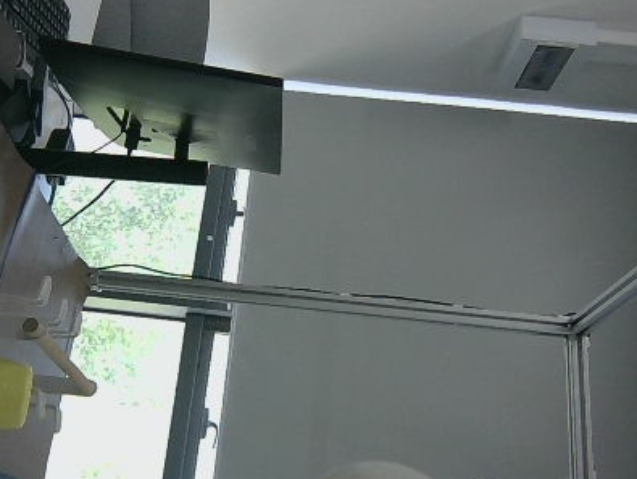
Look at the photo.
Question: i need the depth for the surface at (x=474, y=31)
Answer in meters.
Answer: It's about 2.659 m away.

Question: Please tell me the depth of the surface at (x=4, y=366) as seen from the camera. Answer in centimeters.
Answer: Its depth is about 62.9 cm.

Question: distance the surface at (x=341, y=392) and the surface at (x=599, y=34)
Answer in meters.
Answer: They're about 1.477 m apart.

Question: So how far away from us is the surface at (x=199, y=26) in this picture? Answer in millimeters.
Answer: I'd say 2430 mm.

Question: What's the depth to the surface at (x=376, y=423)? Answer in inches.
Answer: The camera is 100.4 in from the surface at (x=376, y=423).

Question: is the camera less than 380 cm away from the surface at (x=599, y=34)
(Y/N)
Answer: Y

